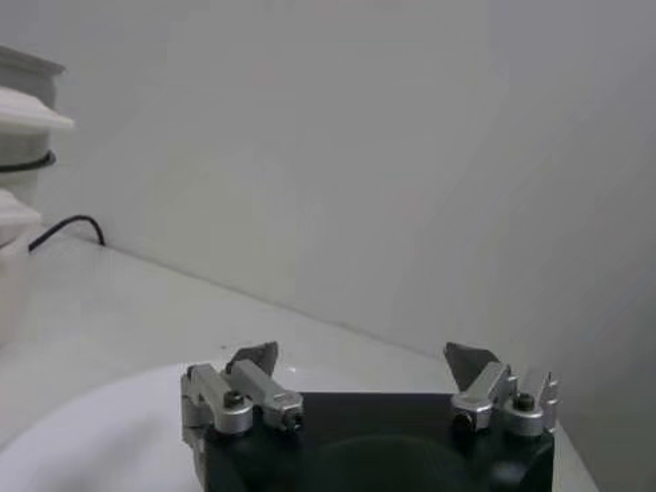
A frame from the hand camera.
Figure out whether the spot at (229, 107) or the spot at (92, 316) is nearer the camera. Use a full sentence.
Of the spot at (229, 107) and the spot at (92, 316), the one nearer the lens is the spot at (92, 316).
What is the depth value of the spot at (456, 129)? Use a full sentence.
The camera's distance to the spot at (456, 129) comes out to 53.8 cm.
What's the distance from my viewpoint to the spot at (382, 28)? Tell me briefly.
The spot at (382, 28) sits 53.7 cm from the camera.
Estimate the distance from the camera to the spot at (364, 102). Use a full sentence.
The distance from the camera to the spot at (364, 102) is 55.6 cm.
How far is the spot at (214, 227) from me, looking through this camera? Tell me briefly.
The depth of the spot at (214, 227) is 62.5 cm.
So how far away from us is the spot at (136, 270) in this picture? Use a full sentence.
In camera coordinates, the spot at (136, 270) has a depth of 59.8 cm.
